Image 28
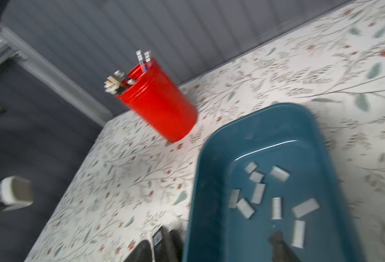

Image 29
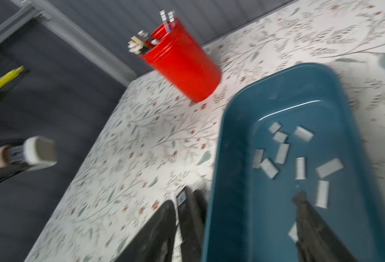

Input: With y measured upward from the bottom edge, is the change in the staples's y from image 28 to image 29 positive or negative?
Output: positive
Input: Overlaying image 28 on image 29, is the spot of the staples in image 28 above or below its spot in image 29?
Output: below
